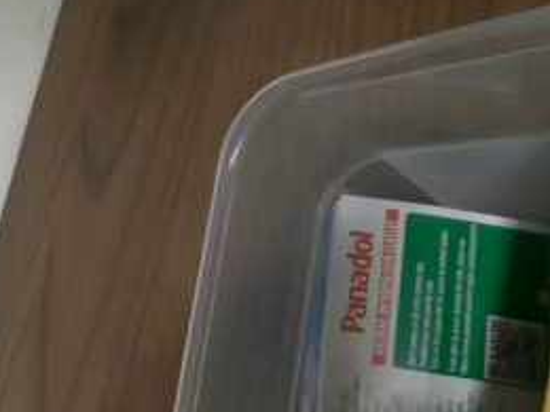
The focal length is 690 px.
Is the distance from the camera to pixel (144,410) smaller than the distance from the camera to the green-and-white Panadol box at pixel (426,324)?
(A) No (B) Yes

A

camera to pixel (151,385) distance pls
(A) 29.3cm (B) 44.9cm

A

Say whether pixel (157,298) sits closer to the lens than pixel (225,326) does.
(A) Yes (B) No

B

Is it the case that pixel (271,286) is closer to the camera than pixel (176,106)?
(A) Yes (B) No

A

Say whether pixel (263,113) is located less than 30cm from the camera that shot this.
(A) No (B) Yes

B

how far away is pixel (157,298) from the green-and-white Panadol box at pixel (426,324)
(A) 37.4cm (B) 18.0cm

B

